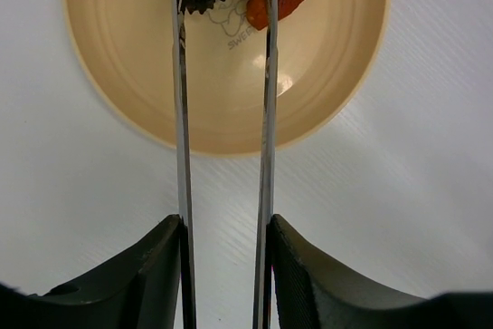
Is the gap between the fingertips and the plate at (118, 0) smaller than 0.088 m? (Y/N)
N
